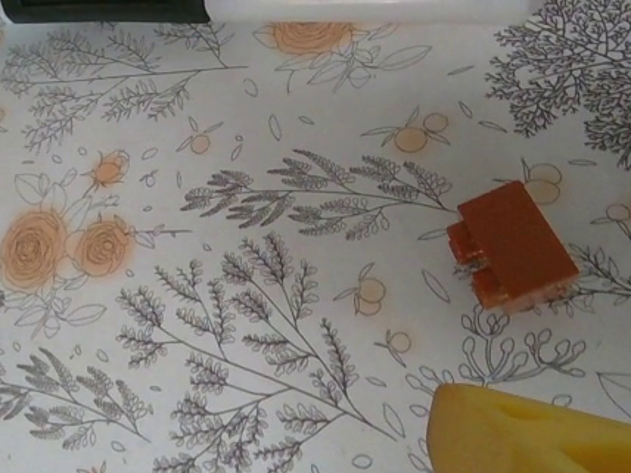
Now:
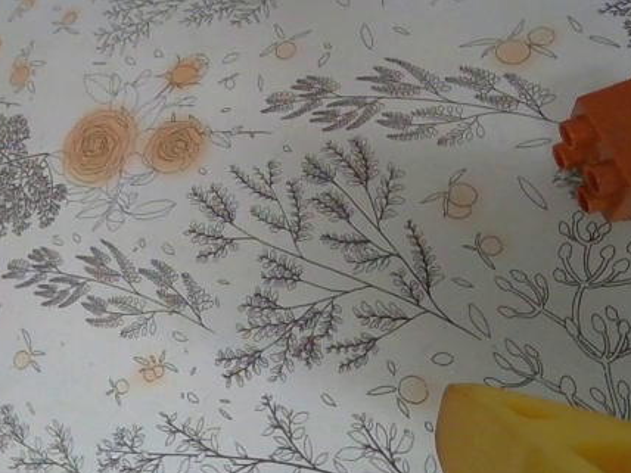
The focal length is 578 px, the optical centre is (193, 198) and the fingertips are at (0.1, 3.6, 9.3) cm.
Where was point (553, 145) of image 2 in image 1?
[449, 240]
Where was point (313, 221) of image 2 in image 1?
[235, 323]
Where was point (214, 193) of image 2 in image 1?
[141, 296]
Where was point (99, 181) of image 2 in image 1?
[34, 287]
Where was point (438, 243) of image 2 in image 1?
[352, 342]
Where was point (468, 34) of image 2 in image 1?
[368, 122]
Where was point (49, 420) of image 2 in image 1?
out of view
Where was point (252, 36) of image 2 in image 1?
[169, 130]
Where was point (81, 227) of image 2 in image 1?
[20, 335]
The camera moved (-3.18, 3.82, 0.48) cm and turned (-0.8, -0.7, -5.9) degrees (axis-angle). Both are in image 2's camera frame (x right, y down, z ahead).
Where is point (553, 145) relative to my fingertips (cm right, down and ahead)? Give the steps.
Same point in image 1: (449, 240)
Lens distortion: small
Without the rotation = (449, 240) rotated by (0.8, 0.7, 5.9) degrees = (452, 259)
Shift in y = 259 - 145 = 114 px
Pixels from centre = 259 - 198 = 61 px
Depth = (focal length * move down - pixels from centre * move ahead) / shift = (578 * 3.82 - 61 * 0.48) / 114 = (2207.96 - 29.28) / 114 = 2178.68 / 114 = 19.1 cm
Right of the camera ~ 12.1 cm
Down from the camera ~ -1.8 cm
Offset = (right, down, depth) - fingertips = (12.1, -1.8, 19.1) - (0.1, 3.6, 9.3) = (12.0, -5.4, 9.8) cm
Would closing now pinch that exact spot? no
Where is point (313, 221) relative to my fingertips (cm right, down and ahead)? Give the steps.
Same point in image 1: (235, 323)
Lens distortion: small
Without the rotation = (235, 323) rotated by (0.8, 0.7, 5.9) degrees = (229, 319)
Shift in y = 319 - 221 = 98 px
Pixels from centre = 319 - 198 = 121 px
Depth = (focal length * move down - pixels from centre * move ahead) / shift = (578 * 3.82 - 121 * 0.48) / 98 = (2207.96 - 58.08) / 98 = 2149.88 / 98 = 21.9 cm
Right of the camera = (x - centre x) * depth / focal length = (313 - 193) * 21.9 / 578 = 4.5 cm
Down from the camera = (y - centre y) * depth / focal length = (221 - 198) * 21.9 / 578 = 0.9 cm
Offset = (right, down, depth) - fingertips = (4.5, 0.9, 21.9) - (0.1, 3.6, 9.3) = (4.4, -2.7, 12.6) cm
Would closing now pinch that exact spot? no
